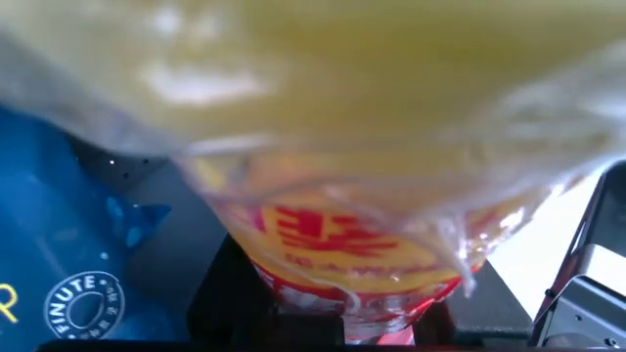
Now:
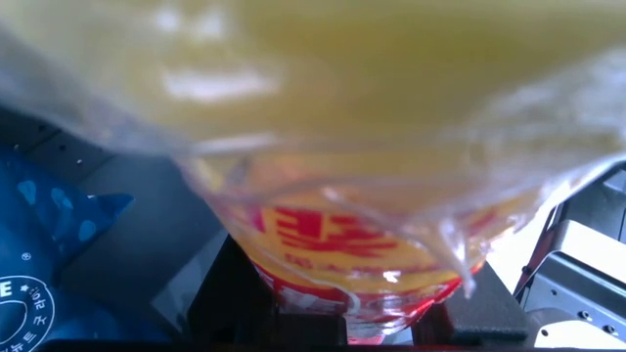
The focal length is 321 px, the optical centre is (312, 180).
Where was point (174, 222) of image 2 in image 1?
[209, 232]
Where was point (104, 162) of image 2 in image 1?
[148, 174]
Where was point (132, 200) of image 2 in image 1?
[170, 210]
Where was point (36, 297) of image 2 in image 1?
[110, 291]
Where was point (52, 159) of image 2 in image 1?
[104, 171]
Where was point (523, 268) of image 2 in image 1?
[546, 291]
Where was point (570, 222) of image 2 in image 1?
[595, 246]
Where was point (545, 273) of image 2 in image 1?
[569, 297]
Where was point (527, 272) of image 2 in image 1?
[551, 295]
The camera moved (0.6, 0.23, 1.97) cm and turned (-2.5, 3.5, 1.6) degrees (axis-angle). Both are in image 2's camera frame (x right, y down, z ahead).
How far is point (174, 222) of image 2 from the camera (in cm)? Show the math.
Match in image 1: (209, 232)
Lens distortion: small
Without the rotation = (209, 232) rotated by (2.5, -3.5, -1.6) degrees = (189, 222)
Disparity in x = 189 - 174 = 15 px
Pixels from centre = 189 - 312 = -123 px
Depth = (focal length * move right - pixels from centre * move ahead) / disparity = (321 * 0.6 - (-123) * 1.97) / 15 = (192.6 - (-242.31)) / 15 = 434.91 / 15 = 29.0 cm
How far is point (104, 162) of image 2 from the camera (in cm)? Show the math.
Match in image 1: (148, 174)
Lens distortion: small
Without the rotation = (148, 174) rotated by (2.5, -3.5, -1.6) degrees = (122, 165)
Disparity in x = 122 - 104 = 18 px
Pixels from centre = 122 - 312 = -190 px
Depth = (focal length * move right - pixels from centre * move ahead) / disparity = (321 * 0.6 - (-190) * 1.97) / 18 = (192.6 - (-374.3)) / 18 = 566.9 / 18 = 31.5 cm
